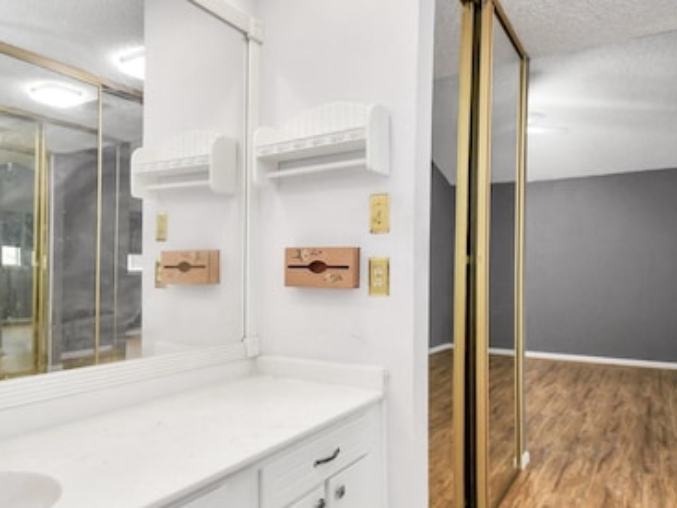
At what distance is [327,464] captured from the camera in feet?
4.82

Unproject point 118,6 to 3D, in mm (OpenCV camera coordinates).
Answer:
(-689, -766, 1574)

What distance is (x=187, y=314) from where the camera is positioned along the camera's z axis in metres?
1.83

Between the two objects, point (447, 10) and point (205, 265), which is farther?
point (447, 10)

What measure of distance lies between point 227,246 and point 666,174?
6.39 m

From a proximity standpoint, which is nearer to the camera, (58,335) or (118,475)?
(118,475)

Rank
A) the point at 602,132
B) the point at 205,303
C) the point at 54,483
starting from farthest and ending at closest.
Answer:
the point at 602,132 → the point at 205,303 → the point at 54,483

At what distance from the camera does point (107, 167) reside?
156 centimetres

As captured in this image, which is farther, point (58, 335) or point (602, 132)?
point (602, 132)

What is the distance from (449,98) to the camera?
3.95m

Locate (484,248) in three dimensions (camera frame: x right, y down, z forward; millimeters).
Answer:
(699, -21, 2623)

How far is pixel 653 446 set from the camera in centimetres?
379

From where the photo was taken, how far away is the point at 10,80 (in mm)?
1309

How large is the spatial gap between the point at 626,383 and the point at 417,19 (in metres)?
5.32

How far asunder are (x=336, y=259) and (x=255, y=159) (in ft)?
1.67

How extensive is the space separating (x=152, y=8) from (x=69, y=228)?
0.79m

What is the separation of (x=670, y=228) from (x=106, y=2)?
22.5 feet

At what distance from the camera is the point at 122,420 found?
4.58 feet

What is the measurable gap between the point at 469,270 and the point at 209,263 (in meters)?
1.33

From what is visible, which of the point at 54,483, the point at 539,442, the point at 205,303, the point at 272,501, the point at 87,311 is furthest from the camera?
the point at 539,442

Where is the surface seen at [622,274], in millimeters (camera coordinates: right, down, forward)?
(3474, 272, 6785)

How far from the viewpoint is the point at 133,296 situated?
1.65m

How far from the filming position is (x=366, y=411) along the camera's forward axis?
5.53 feet
